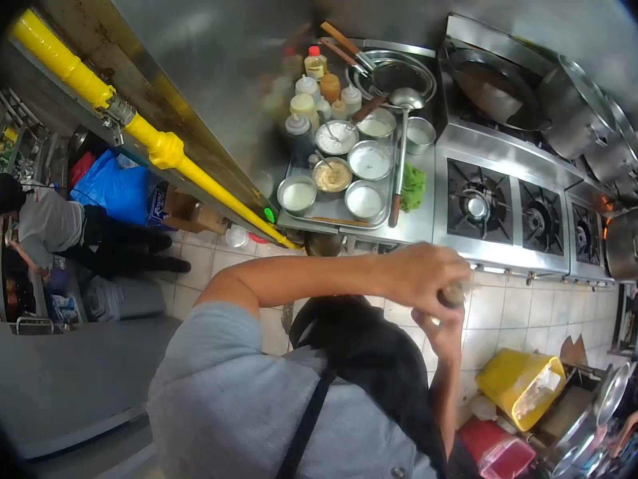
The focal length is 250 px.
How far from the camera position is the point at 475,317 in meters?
1.338

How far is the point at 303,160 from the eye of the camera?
766 millimetres

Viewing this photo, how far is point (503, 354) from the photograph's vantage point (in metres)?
1.178

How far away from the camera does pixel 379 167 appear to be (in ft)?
2.556

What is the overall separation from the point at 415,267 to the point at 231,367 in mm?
233

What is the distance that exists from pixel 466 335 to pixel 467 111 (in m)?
1.345

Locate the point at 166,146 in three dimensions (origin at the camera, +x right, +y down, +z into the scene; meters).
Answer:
(-0.225, -0.135, 0.291)

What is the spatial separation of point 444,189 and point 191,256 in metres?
1.607

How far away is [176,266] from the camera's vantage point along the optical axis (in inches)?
63.07

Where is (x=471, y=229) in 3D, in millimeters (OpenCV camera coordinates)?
(531, -36, 740)

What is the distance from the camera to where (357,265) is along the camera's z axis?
0.322 meters

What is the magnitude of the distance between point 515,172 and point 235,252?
1.655m

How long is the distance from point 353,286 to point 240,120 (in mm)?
617

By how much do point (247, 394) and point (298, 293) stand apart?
17.2 centimetres

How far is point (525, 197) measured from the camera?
0.735 metres

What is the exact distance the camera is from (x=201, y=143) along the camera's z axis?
37.9cm

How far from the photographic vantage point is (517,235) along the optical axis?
2.325 ft

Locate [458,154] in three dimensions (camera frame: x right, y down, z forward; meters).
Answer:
(0.521, -0.322, 0.777)
